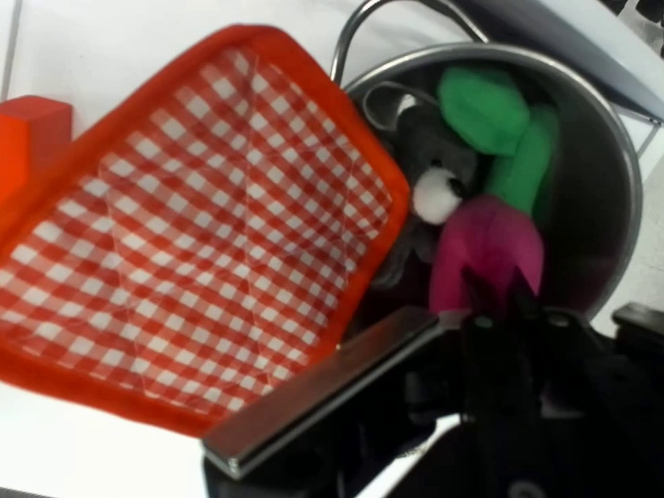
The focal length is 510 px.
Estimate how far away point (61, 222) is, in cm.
11.4
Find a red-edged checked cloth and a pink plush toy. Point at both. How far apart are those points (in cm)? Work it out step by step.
Red-edged checked cloth: pixel (172, 265), depth ≈ 13.4 cm
Pink plush toy: pixel (492, 243), depth ≈ 16.2 cm
Gap across the image ≈ 8.9 cm
Depth gap = 16.2 − 13.4 = 2.8 cm
Straight-line distance = √(gap across the image² + depth gap²) = √(8.9² + 2.8²) = 9.3 cm
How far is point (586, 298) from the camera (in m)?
0.18
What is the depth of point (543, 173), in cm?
18.8
